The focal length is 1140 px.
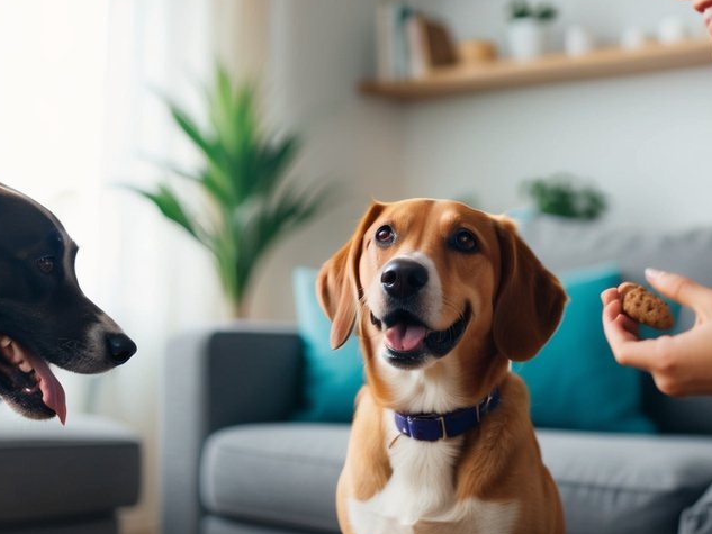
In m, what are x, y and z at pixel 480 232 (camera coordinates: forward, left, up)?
(1.73, -0.19, 0.05)

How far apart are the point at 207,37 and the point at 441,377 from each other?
9.60ft

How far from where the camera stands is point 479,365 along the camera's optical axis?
5.59ft

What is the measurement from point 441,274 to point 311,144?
3251 mm

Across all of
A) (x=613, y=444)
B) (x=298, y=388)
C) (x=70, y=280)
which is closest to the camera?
(x=70, y=280)

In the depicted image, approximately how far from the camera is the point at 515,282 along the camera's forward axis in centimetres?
174

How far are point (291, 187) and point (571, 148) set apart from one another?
1184 mm

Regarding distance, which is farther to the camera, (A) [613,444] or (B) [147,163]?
(B) [147,163]

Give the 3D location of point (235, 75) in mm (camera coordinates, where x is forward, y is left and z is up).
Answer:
(4425, 465, 738)

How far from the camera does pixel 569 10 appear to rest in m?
4.68

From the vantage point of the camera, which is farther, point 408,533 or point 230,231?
point 230,231

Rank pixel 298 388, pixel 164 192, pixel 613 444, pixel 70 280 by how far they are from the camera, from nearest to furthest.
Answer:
pixel 70 280 < pixel 613 444 < pixel 298 388 < pixel 164 192

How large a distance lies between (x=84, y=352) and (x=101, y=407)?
2.58 metres

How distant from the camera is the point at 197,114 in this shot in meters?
4.29

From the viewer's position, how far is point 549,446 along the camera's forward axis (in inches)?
95.1

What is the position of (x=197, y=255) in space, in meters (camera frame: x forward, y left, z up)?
(4.24, 0.59, 0.04)

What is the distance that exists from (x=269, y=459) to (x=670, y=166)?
242 centimetres

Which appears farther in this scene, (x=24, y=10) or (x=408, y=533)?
(x=24, y=10)

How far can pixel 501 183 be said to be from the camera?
15.9ft

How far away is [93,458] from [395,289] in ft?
4.17

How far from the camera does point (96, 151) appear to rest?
429cm

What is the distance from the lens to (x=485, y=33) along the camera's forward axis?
4.95 meters

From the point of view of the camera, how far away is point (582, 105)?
4657 mm
